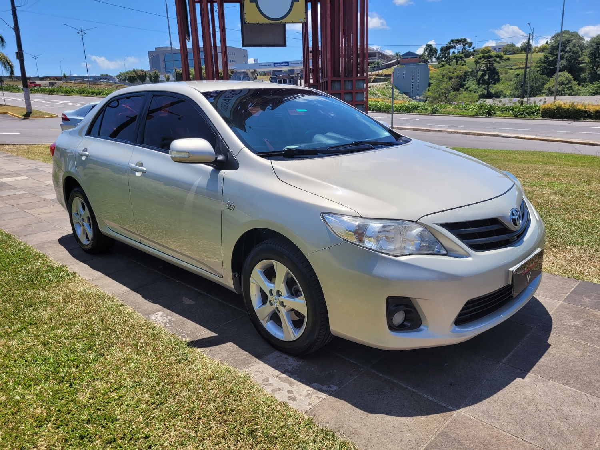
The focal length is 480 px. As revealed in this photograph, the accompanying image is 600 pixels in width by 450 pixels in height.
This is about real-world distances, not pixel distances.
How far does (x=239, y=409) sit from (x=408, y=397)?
0.93 meters

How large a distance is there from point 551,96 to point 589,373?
73.2 meters

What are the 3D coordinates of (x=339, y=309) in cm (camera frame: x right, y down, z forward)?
(22, 47, 265)

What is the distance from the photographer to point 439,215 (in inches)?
102

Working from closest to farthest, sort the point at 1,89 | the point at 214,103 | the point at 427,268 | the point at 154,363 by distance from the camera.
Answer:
the point at 427,268 → the point at 154,363 → the point at 214,103 → the point at 1,89

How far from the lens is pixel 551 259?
14.9 ft

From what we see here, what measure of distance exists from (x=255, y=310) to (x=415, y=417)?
121 cm

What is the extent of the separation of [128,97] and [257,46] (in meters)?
10.0

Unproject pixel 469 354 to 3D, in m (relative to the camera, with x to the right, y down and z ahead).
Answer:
(1.08, 0.83, 3.05)

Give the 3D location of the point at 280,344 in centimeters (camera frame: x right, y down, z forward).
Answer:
(-12, 77, 306)

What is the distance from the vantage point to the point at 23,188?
28.5ft

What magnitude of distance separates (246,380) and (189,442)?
0.57m

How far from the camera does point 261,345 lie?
3.24 meters

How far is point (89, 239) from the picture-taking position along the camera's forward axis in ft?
16.3

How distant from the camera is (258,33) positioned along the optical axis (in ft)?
43.2

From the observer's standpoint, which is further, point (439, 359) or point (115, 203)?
point (115, 203)

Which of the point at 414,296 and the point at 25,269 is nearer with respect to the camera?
the point at 414,296

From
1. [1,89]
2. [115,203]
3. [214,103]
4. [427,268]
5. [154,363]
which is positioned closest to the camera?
[427,268]

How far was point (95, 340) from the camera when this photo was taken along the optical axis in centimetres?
320

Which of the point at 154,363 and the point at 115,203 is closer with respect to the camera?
the point at 154,363

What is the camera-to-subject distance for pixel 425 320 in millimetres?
2555

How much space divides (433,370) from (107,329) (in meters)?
2.23

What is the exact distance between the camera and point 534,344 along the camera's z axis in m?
3.14
